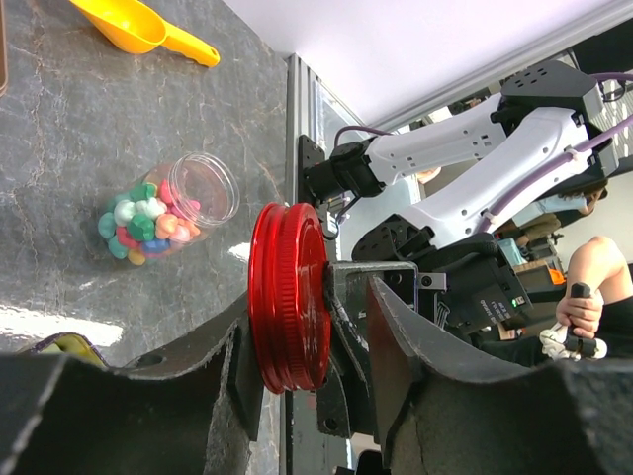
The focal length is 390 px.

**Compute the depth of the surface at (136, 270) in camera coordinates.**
about 0.381 m

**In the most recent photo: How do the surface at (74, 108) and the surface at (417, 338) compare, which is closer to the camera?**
the surface at (417, 338)

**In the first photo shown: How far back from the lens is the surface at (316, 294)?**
about 0.140 m

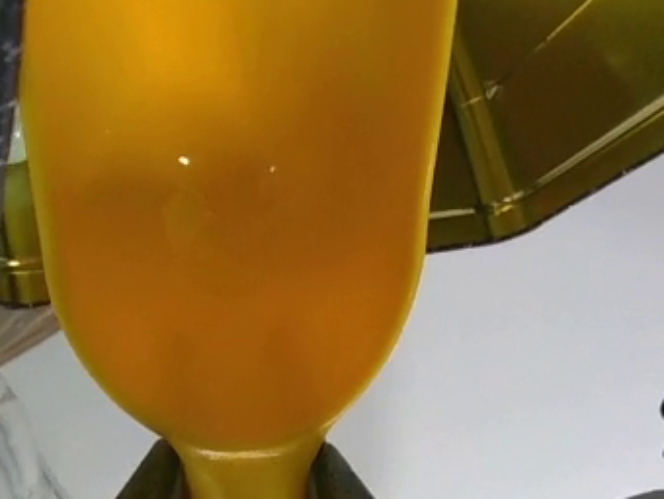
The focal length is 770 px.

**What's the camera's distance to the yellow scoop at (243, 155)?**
about 0.111 m

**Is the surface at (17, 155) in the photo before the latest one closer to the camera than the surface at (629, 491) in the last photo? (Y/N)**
Y

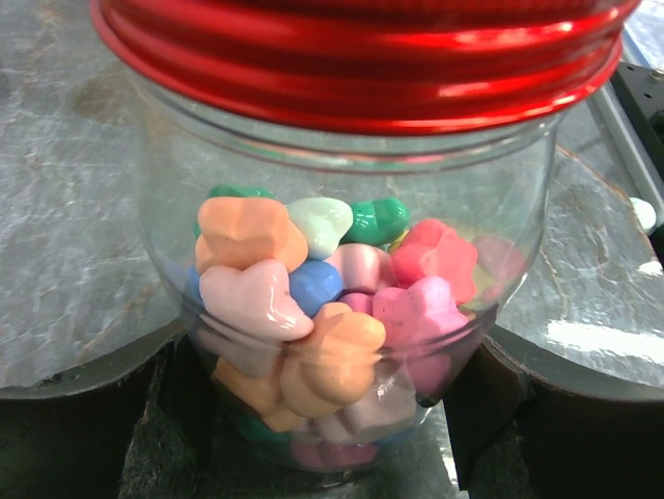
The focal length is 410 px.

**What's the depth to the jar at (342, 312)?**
about 0.080 m

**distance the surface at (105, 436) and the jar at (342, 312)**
about 0.046 m

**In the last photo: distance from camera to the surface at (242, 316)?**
about 0.077 m

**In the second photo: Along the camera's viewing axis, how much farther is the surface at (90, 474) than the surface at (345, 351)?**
about 0.711 m

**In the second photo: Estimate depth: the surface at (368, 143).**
about 0.115 m

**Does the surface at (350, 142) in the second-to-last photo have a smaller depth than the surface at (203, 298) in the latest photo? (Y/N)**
N

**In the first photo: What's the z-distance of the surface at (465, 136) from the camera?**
about 0.475 m

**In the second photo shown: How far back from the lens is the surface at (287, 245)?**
about 0.115 m

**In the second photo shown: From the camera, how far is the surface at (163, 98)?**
about 0.107 m

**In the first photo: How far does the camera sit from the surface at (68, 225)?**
about 0.342 m

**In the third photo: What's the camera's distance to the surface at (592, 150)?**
about 0.269 m

